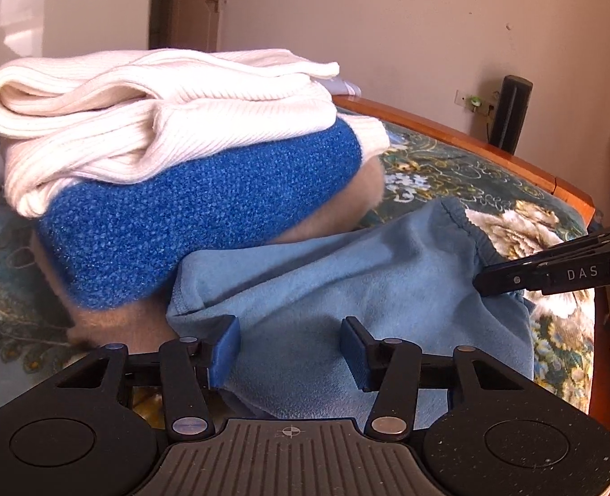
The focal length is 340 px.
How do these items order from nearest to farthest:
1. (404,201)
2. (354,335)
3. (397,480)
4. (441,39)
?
(397,480), (354,335), (404,201), (441,39)

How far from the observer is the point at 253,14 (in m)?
2.19

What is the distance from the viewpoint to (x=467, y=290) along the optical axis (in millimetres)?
197

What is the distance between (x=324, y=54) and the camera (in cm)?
202.2

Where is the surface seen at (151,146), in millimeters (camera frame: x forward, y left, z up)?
(148, 76, 50)

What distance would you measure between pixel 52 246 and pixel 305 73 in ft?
0.73

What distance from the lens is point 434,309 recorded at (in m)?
0.17

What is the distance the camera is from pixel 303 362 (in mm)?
134

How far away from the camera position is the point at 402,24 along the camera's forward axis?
63.14 inches

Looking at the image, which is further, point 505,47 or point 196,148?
point 505,47

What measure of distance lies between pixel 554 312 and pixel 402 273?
0.805ft

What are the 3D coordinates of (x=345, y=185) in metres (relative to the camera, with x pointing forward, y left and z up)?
(0.289, -0.035, 0.055)

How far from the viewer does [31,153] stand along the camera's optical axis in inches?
4.73

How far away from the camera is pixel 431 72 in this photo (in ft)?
5.40

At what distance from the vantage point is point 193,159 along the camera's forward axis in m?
0.17

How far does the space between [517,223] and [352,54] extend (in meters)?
1.91

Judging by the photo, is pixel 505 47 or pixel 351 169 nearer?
pixel 351 169

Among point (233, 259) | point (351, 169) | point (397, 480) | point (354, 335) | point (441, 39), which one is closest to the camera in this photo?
point (397, 480)

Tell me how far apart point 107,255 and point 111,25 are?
1.84 meters

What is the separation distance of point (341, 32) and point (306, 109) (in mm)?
2105

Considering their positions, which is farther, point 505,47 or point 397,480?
point 505,47

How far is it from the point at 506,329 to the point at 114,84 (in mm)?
253

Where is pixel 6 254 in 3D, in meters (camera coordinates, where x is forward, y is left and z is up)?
(0.255, 0.322, -0.006)
